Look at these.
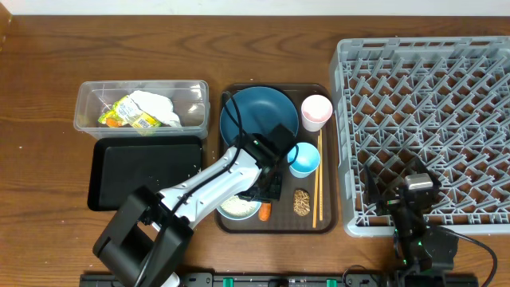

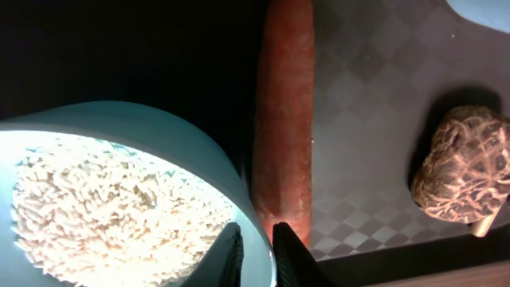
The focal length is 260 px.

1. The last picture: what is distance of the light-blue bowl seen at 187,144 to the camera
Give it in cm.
7.7
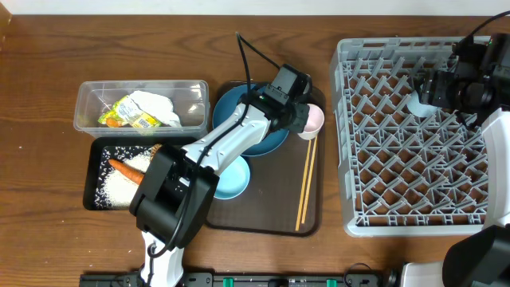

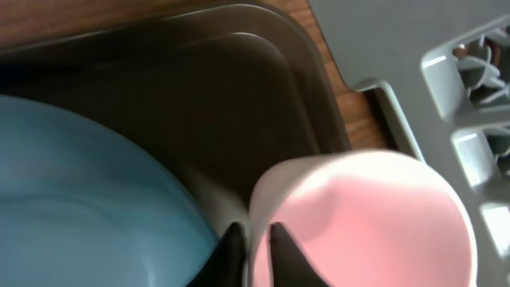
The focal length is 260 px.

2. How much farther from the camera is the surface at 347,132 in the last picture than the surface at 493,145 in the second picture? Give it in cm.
7.4
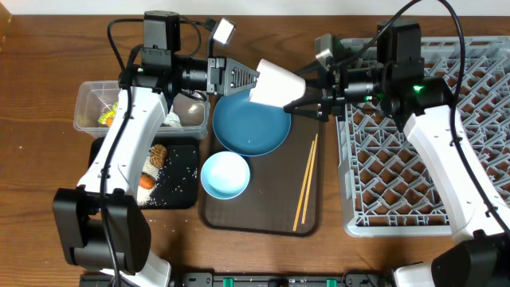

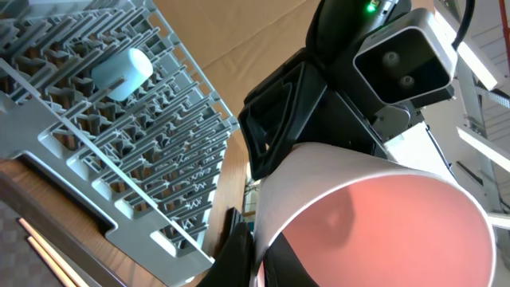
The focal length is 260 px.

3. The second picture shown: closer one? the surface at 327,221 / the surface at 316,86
surface at 316,86
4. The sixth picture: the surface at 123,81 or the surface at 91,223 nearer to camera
surface at 91,223
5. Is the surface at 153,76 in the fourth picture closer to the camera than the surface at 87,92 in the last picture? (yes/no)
yes
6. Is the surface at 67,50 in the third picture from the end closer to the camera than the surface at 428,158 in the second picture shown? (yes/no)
no
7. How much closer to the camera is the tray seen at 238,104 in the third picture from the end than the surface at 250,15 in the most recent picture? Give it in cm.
63.5
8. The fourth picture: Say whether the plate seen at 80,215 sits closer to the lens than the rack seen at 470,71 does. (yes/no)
yes
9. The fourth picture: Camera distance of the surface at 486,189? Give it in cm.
12.7
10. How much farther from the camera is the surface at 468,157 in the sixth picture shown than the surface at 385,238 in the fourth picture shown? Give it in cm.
344.5
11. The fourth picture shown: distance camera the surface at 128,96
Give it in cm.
14.7
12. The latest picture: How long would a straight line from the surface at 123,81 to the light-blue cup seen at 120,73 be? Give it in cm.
2.5
